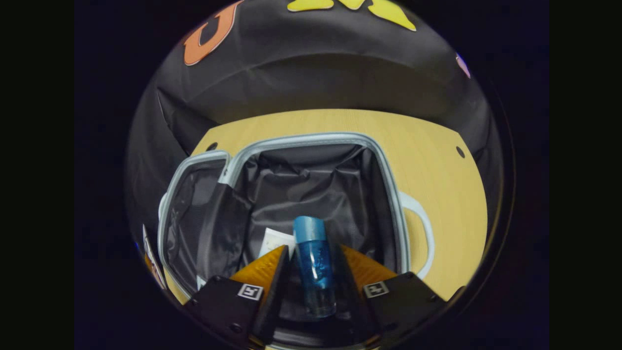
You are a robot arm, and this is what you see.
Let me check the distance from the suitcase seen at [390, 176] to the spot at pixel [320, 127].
Approx. 29.3cm
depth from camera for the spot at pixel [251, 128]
Approx. 45.7cm
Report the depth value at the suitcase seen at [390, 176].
Approx. 17.2cm
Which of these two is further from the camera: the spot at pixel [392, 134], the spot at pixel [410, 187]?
The spot at pixel [392, 134]
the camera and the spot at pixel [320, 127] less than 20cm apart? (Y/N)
N
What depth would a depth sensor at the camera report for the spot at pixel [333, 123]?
Approx. 42.3cm
